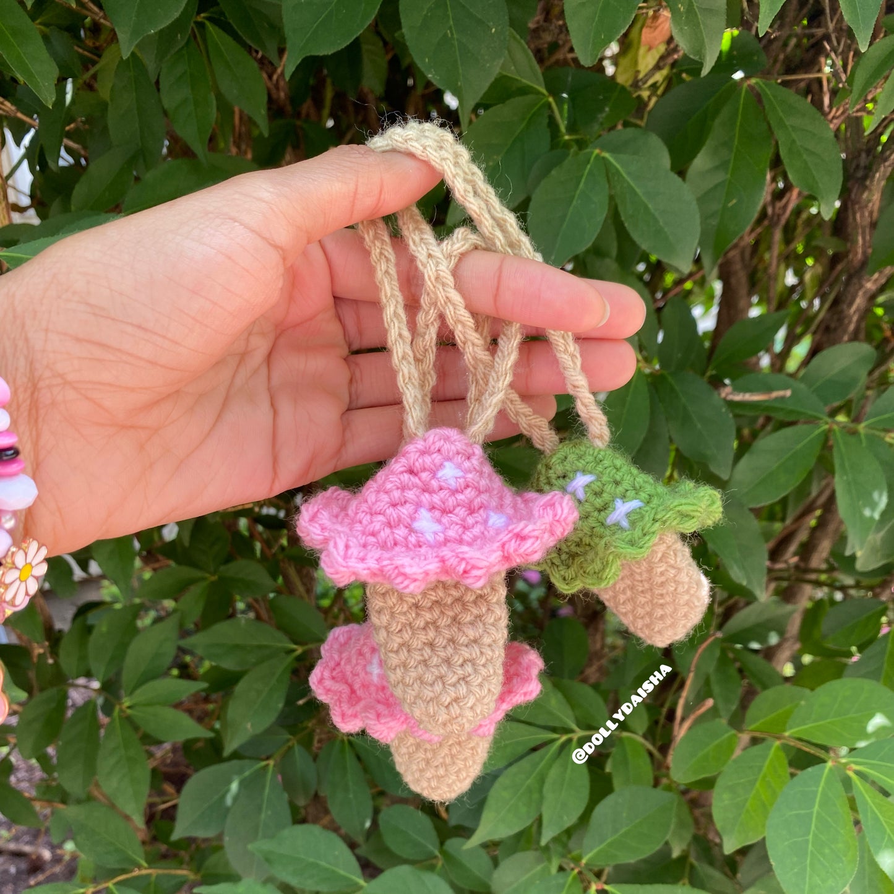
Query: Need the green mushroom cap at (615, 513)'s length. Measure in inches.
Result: Roughly 2.2in
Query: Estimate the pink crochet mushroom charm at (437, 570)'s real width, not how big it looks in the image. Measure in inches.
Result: Roughly 2.7in
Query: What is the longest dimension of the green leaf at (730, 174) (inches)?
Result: Roughly 2.4in
